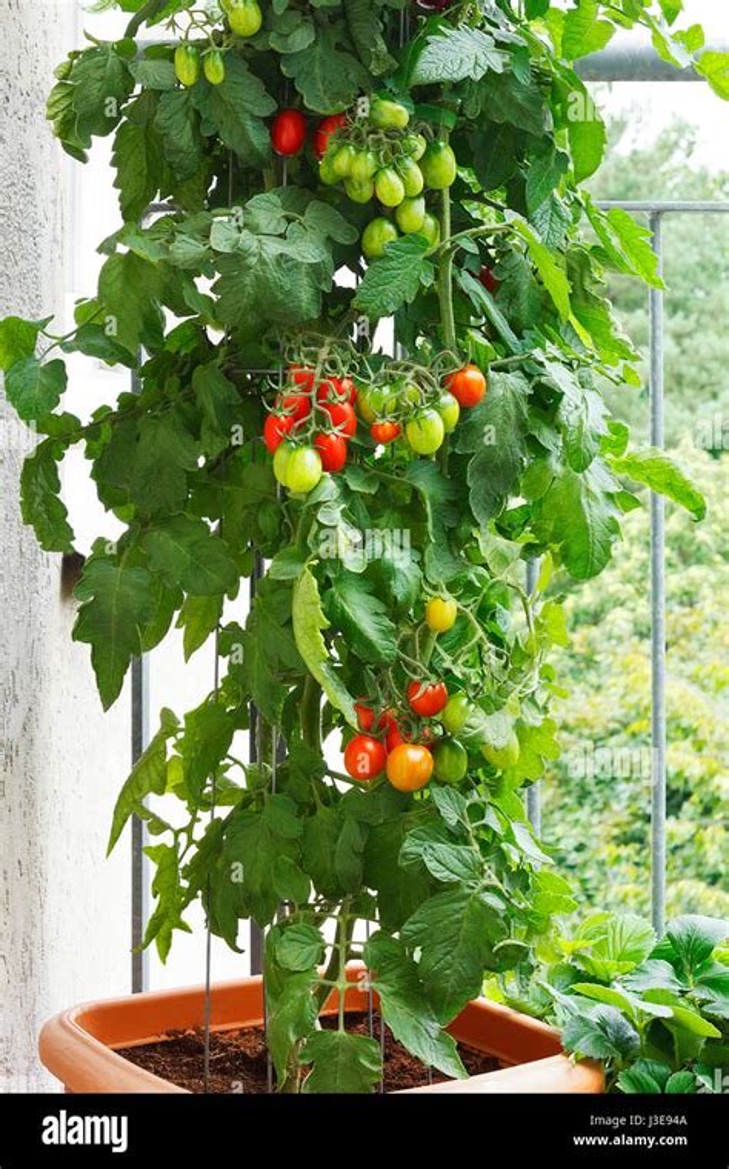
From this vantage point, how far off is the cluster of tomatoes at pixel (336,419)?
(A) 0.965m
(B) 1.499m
B
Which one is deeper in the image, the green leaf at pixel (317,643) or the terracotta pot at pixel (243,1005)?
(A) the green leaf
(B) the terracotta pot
B
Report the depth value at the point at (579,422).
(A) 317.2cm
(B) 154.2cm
B
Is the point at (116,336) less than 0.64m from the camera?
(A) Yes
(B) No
B
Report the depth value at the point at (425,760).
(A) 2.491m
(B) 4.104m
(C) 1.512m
C
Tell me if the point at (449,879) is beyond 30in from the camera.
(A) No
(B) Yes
B
